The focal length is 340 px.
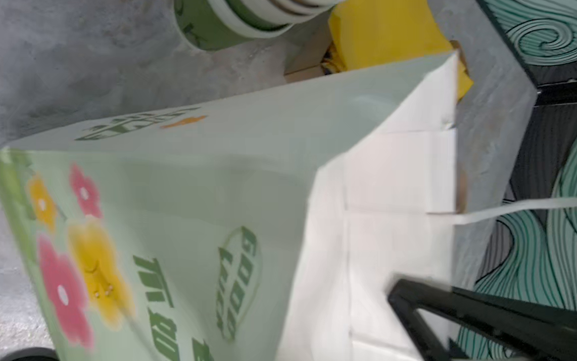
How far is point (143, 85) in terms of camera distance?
0.317 metres

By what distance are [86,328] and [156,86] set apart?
0.235 meters

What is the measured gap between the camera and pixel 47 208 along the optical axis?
0.149m

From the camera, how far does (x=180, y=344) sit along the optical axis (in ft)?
0.327

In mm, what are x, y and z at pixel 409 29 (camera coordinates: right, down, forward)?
(146, -174, 478)

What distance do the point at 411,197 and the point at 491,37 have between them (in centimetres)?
61.0

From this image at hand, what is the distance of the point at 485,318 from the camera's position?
0.174m

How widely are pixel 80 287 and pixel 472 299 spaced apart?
193 mm

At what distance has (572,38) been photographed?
724 mm

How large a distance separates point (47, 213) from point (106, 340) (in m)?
0.065

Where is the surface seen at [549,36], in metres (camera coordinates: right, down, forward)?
(0.468, -0.240, 0.734)

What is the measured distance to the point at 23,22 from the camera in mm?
258

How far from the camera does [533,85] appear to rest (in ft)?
2.775

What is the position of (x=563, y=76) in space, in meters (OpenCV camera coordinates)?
(0.554, -0.192, 0.818)

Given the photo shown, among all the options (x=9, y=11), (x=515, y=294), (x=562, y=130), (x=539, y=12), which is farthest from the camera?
(x=562, y=130)

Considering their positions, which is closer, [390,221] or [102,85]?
[390,221]

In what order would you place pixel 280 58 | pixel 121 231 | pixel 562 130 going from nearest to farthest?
1. pixel 121 231
2. pixel 280 58
3. pixel 562 130

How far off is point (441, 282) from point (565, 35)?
0.726 metres

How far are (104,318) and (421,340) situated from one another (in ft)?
0.533

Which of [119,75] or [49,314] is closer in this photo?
[49,314]

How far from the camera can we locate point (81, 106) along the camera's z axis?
28.4cm

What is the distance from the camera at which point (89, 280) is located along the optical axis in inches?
5.30

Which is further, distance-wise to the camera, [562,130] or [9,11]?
[562,130]
